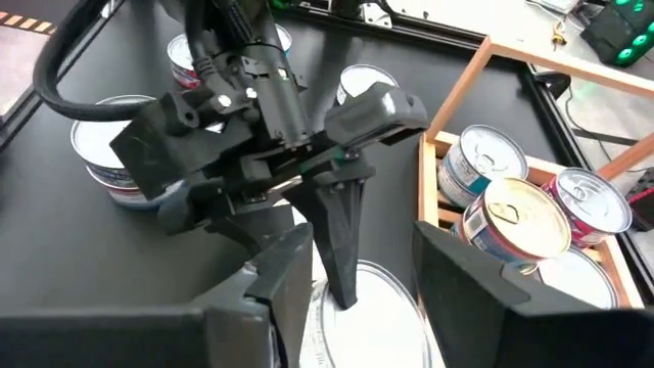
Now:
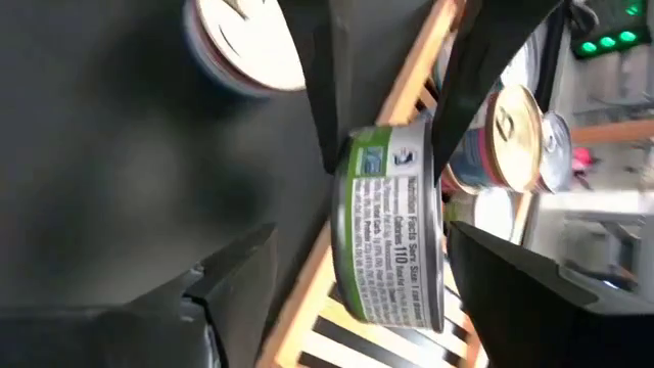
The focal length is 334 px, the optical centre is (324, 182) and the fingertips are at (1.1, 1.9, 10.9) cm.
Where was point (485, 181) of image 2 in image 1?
[523, 261]
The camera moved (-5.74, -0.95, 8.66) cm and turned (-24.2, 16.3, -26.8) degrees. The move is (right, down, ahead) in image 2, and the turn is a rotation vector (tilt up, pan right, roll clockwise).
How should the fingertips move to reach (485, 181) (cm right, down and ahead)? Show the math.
Match in image 1: (523, 261)
Lens distortion: small
Without the rotation = (523, 261) rotated by (24.2, -16.3, 26.8) degrees = (389, 171)
Parallax in x = 389 - 485 = -96 px
Pixels from centre = 389 - 324 = 65 px
Depth = (focal length * move right - pixels from centre * move ahead) / parallax = (334 * (-5.74) - 65 * 8.66) / (-96) = (-1917.16 - 562.9) / (-96) = -2480.06 / (-96) = 25.8 cm
Right of the camera = (x - centre x) * depth / focal length = (485 - 324) * 25.8 / 334 = 12.4 cm
Down from the camera = (y - centre y) * depth / focal length = (181 - 182) * 25.8 / 334 = -0.1 cm
From the fingertips = (right, down, depth) - fingertips = (12.4, -0.1, 25.8) - (1.1, 1.9, 10.9) = (11.3, -2.0, 14.9) cm
Between the fingers? no
